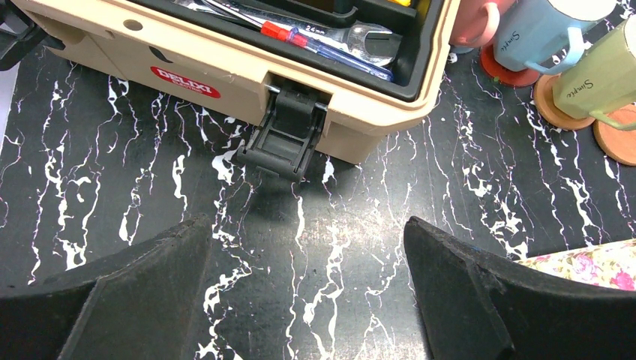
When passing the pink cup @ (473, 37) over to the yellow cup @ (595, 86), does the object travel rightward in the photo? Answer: yes
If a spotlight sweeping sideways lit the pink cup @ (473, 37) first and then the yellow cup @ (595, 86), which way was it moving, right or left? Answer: right
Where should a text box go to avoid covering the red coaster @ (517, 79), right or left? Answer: left
